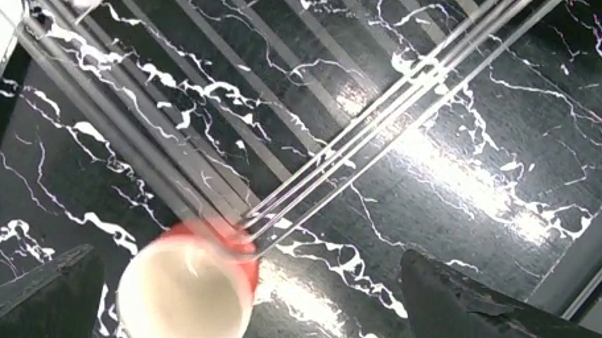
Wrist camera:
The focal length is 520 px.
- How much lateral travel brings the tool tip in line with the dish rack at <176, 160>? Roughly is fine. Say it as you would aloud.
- left seven centimetres
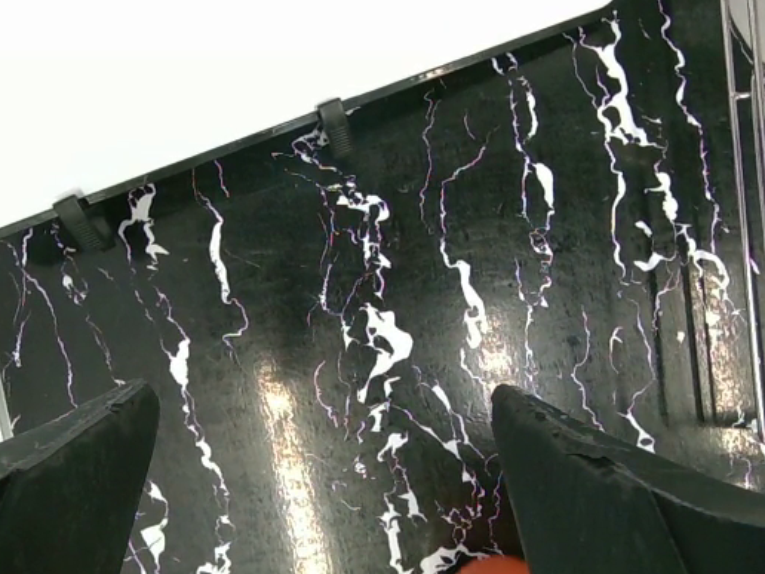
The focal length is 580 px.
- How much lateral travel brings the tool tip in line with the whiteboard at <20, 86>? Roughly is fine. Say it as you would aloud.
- left fifteen centimetres
